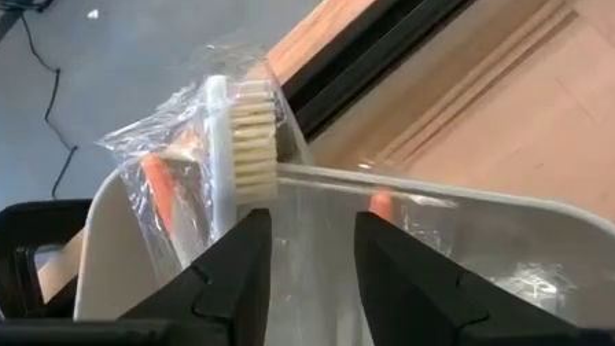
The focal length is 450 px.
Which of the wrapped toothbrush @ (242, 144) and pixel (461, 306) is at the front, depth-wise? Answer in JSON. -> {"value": "pixel (461, 306)"}
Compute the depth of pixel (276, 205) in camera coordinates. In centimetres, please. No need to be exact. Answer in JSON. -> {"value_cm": 12}
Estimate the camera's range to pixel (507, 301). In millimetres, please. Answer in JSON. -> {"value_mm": 67}
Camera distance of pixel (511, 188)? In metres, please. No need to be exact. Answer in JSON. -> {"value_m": 0.16}
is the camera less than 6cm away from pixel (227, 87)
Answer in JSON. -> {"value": false}
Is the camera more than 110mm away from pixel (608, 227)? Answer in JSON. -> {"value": false}
